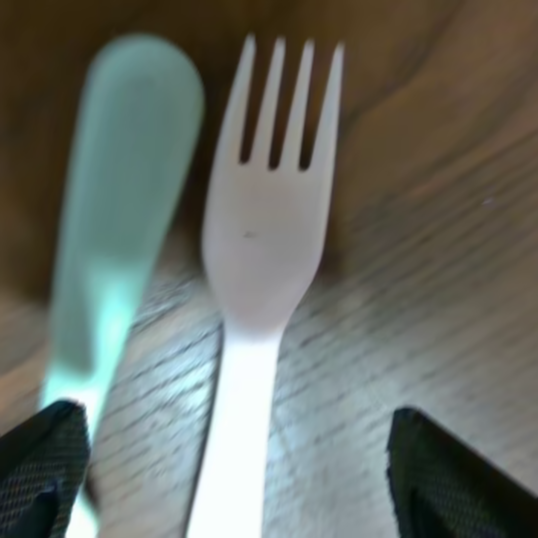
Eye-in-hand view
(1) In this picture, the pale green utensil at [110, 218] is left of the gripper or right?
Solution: left
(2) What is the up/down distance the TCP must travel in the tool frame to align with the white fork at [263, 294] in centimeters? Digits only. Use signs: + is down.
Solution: -1.7
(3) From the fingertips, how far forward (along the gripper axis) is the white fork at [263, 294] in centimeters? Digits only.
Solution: 2.8
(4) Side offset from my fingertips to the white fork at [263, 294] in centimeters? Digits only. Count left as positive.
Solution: -0.6
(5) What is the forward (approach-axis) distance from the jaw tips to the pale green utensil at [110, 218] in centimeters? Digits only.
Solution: 3.0
